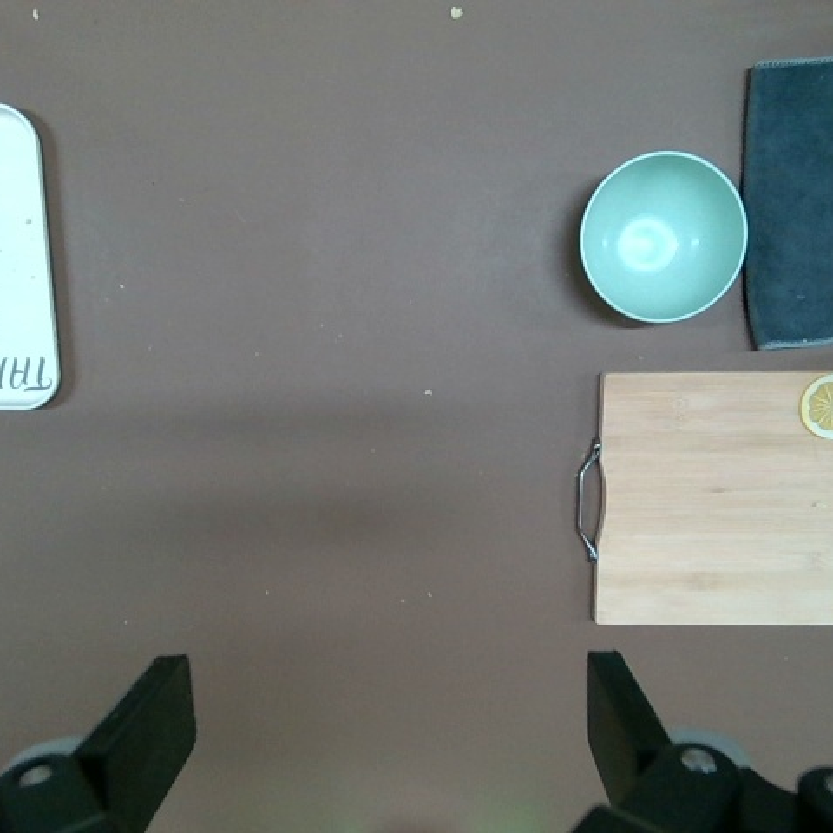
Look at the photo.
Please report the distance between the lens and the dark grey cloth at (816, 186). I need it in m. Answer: 0.569m
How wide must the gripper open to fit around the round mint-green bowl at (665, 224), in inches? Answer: 5.2in
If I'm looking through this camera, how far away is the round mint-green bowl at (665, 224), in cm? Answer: 56.8cm
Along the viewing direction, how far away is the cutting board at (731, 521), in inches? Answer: 24.0in
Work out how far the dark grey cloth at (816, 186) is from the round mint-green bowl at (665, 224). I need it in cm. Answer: 13.5cm
